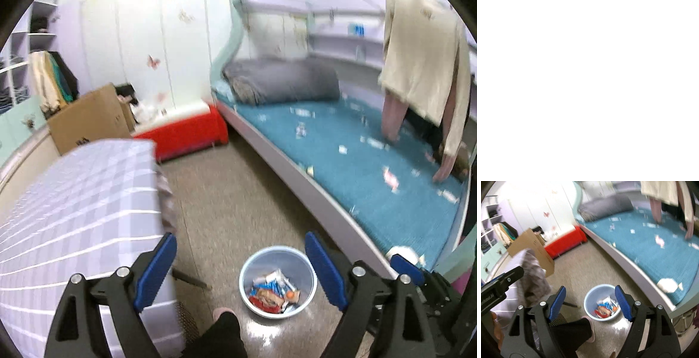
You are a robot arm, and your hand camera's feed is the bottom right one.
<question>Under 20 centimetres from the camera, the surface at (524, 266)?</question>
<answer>No</answer>
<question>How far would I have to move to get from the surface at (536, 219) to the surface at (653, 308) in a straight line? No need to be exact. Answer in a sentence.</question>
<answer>It's about 197 centimetres.</answer>
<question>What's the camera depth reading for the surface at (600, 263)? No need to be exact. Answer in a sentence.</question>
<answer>I'd say 111 centimetres.</answer>
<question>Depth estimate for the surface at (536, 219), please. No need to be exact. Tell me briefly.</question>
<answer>128 centimetres from the camera.</answer>
